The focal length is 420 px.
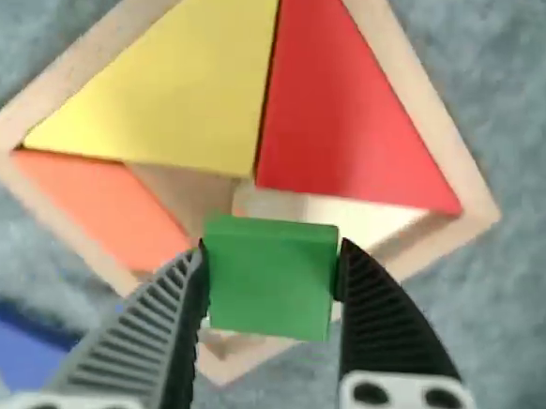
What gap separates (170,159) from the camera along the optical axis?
128mm

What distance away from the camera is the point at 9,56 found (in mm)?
122

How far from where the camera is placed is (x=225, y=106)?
0.122 meters

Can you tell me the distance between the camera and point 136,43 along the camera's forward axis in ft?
0.379

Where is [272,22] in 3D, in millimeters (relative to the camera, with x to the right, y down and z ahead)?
(0, -48, 114)

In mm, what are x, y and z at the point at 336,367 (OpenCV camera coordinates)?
(26, 67, 175)

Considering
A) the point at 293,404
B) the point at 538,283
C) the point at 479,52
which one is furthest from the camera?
the point at 293,404

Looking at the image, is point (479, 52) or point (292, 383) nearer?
point (479, 52)

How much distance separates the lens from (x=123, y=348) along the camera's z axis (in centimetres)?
8.5

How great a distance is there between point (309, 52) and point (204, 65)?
0.096 feet

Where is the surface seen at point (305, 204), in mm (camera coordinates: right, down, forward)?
(11, 0, 142)

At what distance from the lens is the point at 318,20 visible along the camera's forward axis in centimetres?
11.4

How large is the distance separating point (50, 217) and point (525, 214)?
159 mm

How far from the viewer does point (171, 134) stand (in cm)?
12.5

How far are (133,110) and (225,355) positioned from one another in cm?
9.6

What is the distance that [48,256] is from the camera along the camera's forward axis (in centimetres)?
15.0

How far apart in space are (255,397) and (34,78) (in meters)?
0.146

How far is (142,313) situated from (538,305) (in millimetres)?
150

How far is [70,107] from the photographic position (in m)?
0.121

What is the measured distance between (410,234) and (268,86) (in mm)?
70

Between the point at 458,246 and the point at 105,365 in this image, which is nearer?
the point at 105,365

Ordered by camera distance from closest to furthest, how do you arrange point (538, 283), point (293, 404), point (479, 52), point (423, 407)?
point (423, 407) < point (479, 52) < point (538, 283) < point (293, 404)

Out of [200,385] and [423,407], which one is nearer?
[423,407]
